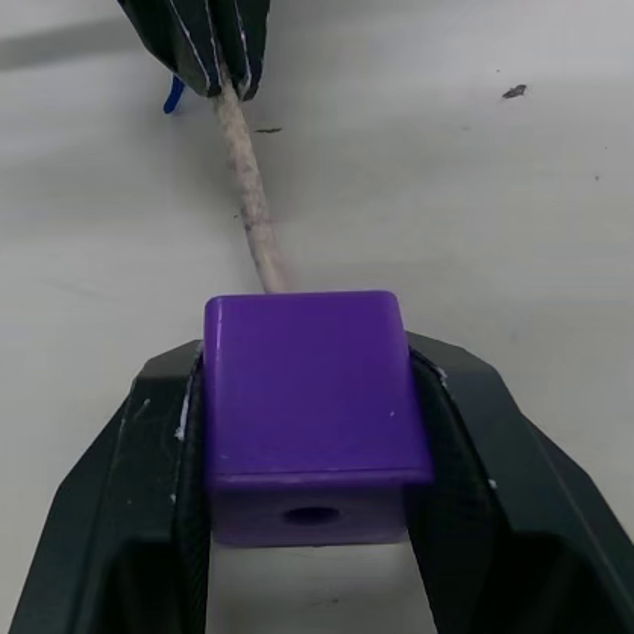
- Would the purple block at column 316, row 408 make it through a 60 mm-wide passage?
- yes
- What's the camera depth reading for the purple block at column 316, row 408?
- 75 mm
